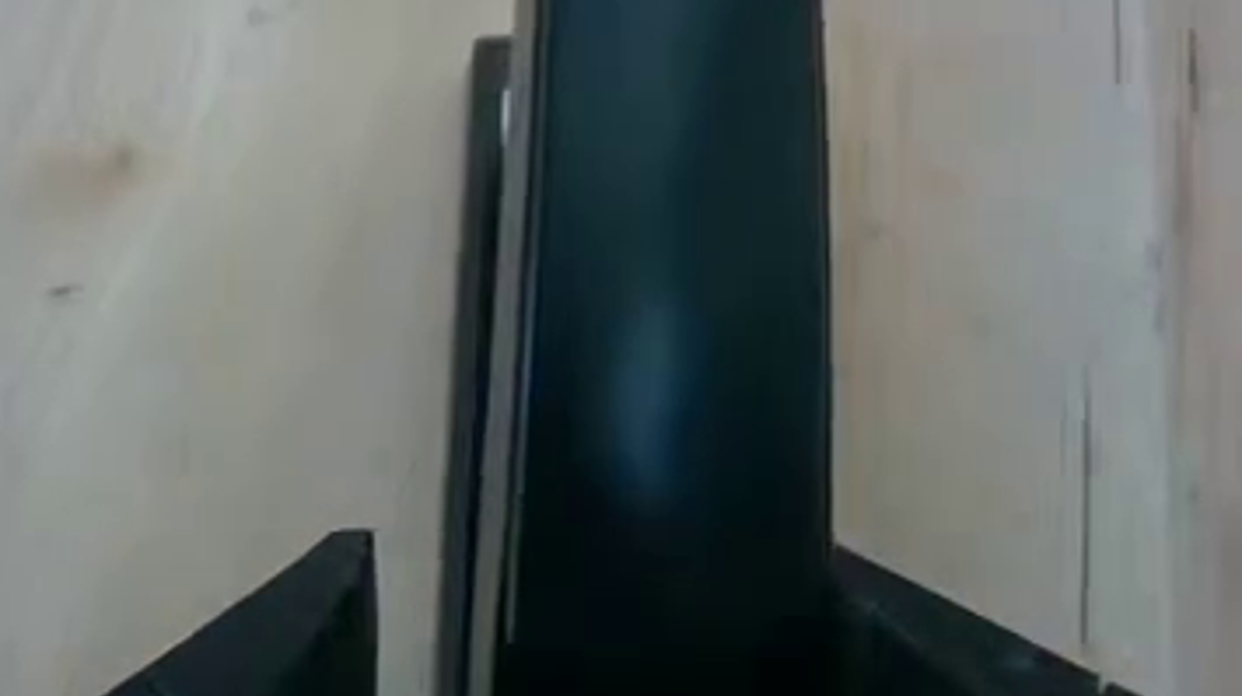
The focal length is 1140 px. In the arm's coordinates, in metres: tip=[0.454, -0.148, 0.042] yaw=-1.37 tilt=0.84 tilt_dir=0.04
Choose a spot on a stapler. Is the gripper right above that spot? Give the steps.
Stapler: at (666, 379)
Spot straight below the gripper: (587, 587)
Offset right in the image ≈ 0.002 m
Offset up in the image ≈ 0.012 m
Image right, in the arm's axes = (cos(yaw), sin(yaw)) = (cos(-1.37), sin(-1.37)) = (0.199, -0.980)
Image up, in the arm's axes = (-sin(yaw), cos(yaw)) = (0.980, 0.199)
Move = offset right × image right + offset up × image up = 0.002 × (0.199, -0.980) + 0.012 × (0.980, 0.199) = (0.012, 0.000) m
Goal = tip + move = (0.454, -0.148) + (0.012, 0.000) = (0.466, -0.148) m
Distance to move = √(0.012² + 0.000²) = 0.012 m
Lined up (within 0.02 m)? 0.012 < 0.02, so yes
